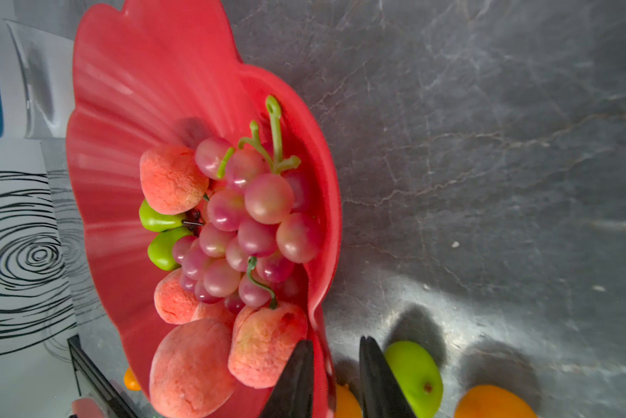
Sideways bump of the orange at (490,408) with the gripper: trailing edge is right or left, camera view?
Answer:
left
After a horizontal flip of this frame, like a selfie preview, where would the red scalloped fruit bowl at (162,77) appear: right or left?
Answer:
right
